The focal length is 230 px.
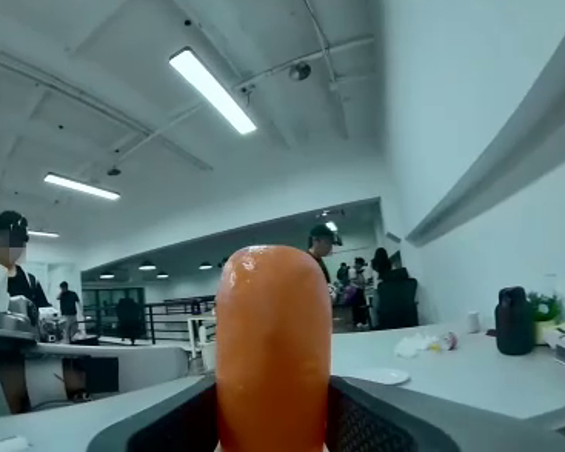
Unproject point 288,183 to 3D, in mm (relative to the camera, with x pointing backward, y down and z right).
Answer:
(-3570, -649, 95)

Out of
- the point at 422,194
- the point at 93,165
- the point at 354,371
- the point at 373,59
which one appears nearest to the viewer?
the point at 354,371

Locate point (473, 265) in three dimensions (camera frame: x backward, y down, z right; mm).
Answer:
(-1248, 216, 1222)

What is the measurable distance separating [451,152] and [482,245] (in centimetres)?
55.9

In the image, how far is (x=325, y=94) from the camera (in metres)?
2.675

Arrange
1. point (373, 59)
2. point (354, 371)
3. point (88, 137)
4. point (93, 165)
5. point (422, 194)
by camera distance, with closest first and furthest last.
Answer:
point (354, 371) → point (422, 194) → point (373, 59) → point (88, 137) → point (93, 165)

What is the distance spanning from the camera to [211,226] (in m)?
3.886

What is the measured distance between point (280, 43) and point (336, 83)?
0.663m

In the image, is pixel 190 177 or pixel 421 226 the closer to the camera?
pixel 421 226

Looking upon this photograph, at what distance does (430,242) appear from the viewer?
6.842 ft

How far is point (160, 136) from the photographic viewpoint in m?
2.984

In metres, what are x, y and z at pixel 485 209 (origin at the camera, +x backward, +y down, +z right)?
(-1.045, -0.117, 1.090)

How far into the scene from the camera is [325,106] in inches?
114.60

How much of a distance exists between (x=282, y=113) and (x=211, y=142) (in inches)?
49.00

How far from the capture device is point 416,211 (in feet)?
6.496

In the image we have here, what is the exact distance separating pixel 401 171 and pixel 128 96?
10.203 feet

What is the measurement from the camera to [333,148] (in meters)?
3.442

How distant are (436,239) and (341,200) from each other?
5.038ft

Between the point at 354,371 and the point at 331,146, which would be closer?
the point at 354,371

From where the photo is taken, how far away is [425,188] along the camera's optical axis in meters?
1.614

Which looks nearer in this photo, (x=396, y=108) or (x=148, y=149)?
(x=396, y=108)

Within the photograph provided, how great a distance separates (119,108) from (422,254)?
12.867 feet

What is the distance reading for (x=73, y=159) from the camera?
298.1cm
